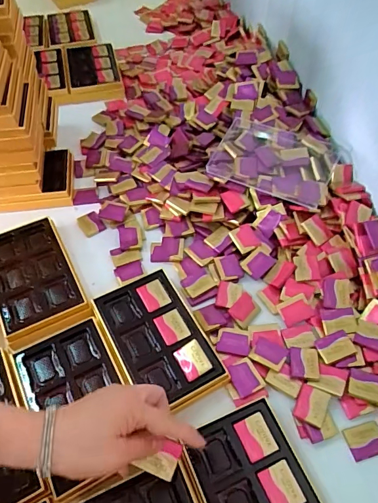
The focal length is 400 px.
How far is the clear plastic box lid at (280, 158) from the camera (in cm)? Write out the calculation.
Opposite edges: (217, 146), (329, 182)
Physical span ≈ 17.5 cm
Span in pixels = √((329 − 217)² + (182 − 146)²) = 118 px
Distance = focal length × physical span / span in pixels = 400 × 17.5 / 118 = 59.3 cm
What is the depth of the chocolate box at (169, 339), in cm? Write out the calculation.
Opposite edges: (126, 285), (192, 401)
Physical span ≈ 15.7 cm
Span in pixels = √((192 − 126)² + (401 − 285)²) = 133 px
Distance = focal length × physical span / span in pixels = 400 × 15.7 / 133 = 47.2 cm
